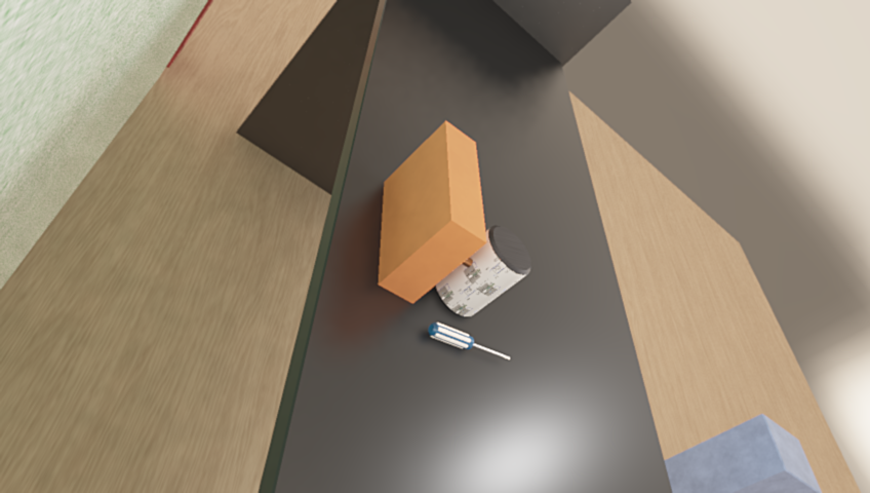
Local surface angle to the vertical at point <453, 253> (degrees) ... 0
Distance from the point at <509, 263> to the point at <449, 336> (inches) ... 4.5
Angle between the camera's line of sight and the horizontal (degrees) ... 31
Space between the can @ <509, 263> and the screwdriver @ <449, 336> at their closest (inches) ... 1.4
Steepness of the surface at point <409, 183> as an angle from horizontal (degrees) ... 90
